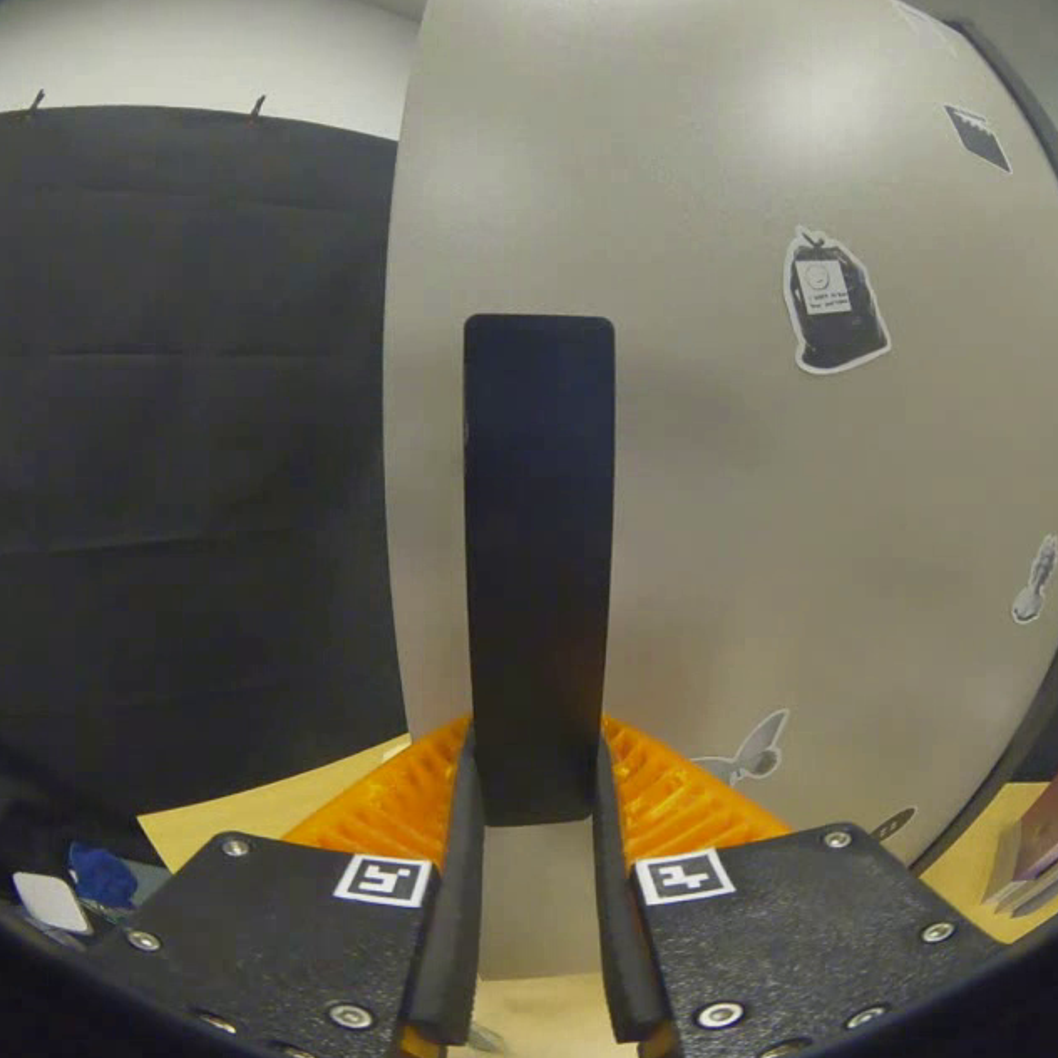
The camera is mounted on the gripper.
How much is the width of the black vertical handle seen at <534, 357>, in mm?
I'd put it at 28 millimeters.
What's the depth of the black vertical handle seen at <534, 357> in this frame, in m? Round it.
Around 0.10 meters.
